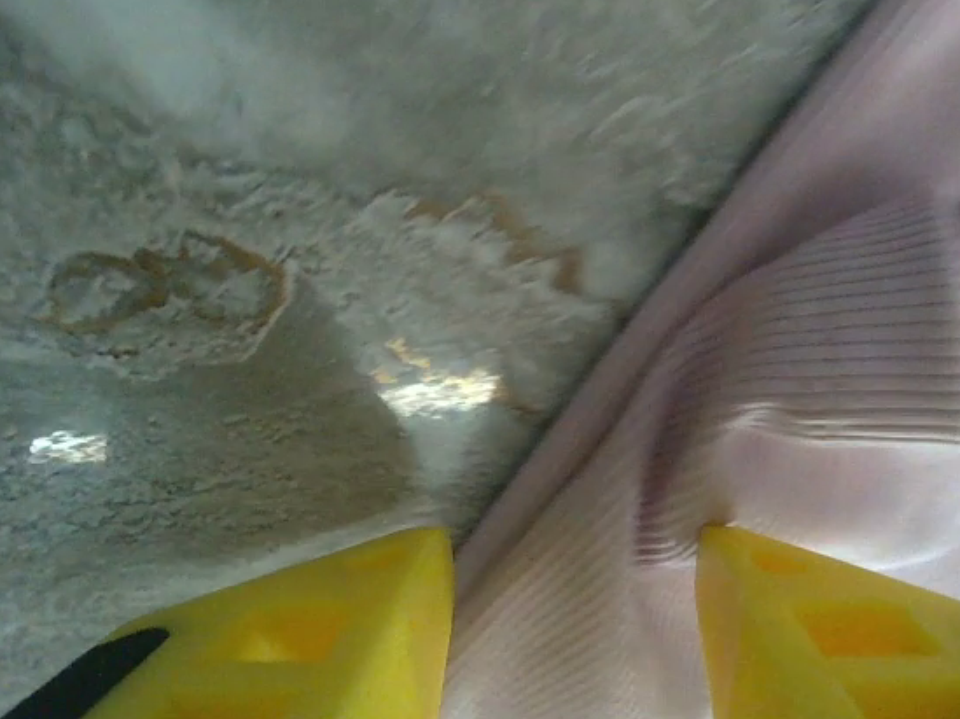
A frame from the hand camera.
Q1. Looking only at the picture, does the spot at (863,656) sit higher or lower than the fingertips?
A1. Lower.

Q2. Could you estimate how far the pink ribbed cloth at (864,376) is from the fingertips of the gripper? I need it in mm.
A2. 45 millimetres.

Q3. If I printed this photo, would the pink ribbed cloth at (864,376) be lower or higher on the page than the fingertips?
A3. Higher.

